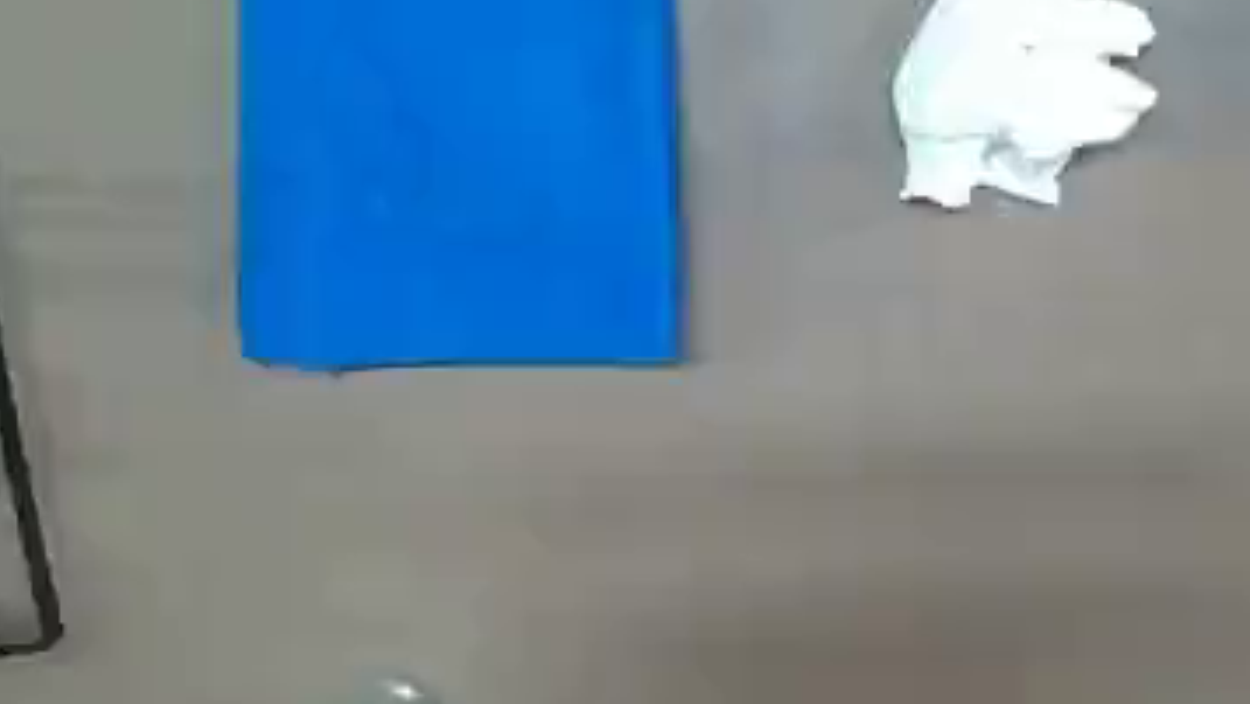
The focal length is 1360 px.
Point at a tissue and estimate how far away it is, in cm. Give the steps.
Position in the image: (1006, 78)
Opposite edges: (894, 87), (1150, 87)
Size in pixels = 1150 − 894 = 256 px
True size ≈ 10.5 cm
Distance = focal length × true size / size in pixels = 1360 × 10.5 / 256 = 55.8 cm
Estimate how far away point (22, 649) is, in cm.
61.9
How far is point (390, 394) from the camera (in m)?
0.601
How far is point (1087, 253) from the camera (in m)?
0.589
